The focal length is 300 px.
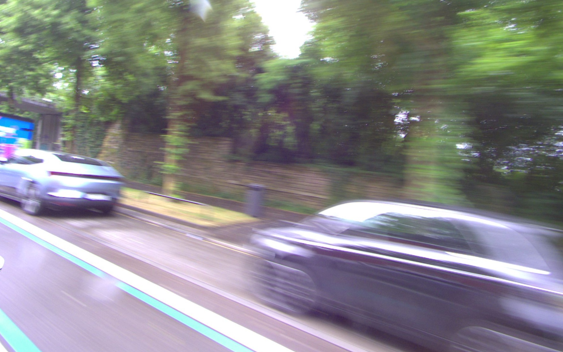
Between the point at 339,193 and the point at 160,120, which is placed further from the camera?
the point at 160,120

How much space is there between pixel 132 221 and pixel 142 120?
15.6 m

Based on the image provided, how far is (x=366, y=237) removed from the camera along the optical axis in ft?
11.0

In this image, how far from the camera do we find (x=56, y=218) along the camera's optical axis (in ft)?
23.3

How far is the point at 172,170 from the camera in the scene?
1015cm

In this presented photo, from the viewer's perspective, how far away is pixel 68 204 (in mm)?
6927

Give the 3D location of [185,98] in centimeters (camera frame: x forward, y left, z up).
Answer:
(1023, 329, 254)

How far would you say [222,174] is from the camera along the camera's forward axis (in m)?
16.0

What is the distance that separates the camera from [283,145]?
50.6 ft

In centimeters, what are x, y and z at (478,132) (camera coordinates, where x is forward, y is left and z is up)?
(1060, -703, 150)

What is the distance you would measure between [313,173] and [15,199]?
9.92 m

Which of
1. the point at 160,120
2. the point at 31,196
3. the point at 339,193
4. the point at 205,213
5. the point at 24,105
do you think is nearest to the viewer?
the point at 31,196

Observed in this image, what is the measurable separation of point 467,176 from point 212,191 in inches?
454

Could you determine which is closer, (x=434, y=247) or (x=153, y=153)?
(x=434, y=247)

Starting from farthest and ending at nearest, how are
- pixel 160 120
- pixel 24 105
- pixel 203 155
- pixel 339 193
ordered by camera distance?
1. pixel 24 105
2. pixel 160 120
3. pixel 203 155
4. pixel 339 193

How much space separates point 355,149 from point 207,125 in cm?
1140

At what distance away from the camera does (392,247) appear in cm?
433

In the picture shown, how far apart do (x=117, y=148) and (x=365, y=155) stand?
18.1 metres

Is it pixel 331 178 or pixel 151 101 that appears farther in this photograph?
pixel 151 101

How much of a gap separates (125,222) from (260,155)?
8966mm

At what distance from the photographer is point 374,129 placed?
44.5 feet

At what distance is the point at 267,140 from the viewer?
15.7m

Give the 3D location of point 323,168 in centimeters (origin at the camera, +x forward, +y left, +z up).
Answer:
(1297, -184, 32)
